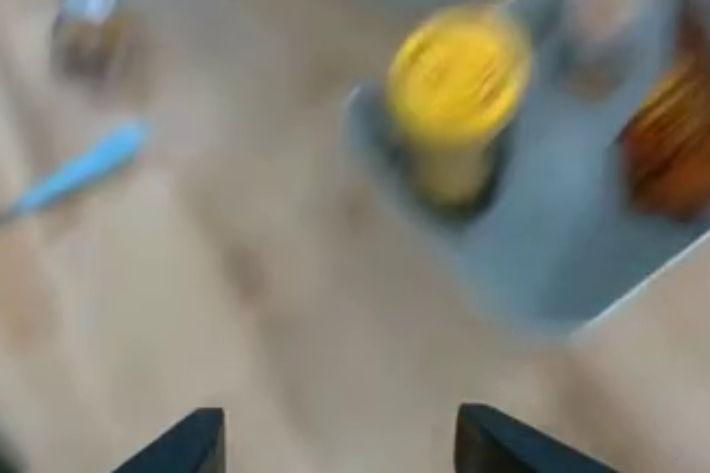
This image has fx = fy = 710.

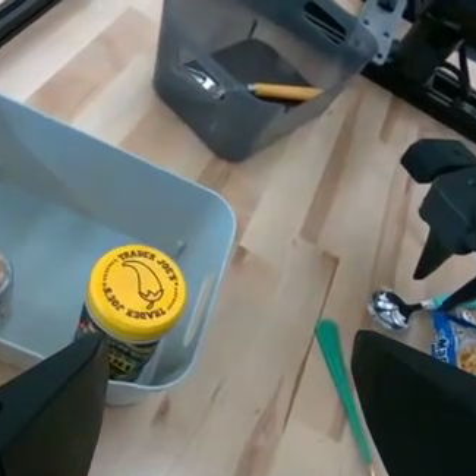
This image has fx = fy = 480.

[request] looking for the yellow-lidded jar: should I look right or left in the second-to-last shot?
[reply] Right.
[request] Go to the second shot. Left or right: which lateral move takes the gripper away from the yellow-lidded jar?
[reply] Right.
